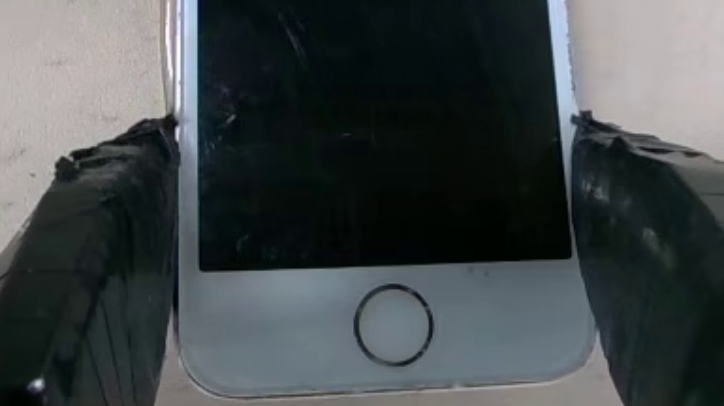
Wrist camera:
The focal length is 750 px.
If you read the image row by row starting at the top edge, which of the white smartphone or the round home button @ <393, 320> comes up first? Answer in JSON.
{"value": "the white smartphone"}
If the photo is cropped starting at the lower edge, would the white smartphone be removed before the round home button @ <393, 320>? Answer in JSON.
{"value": "no"}
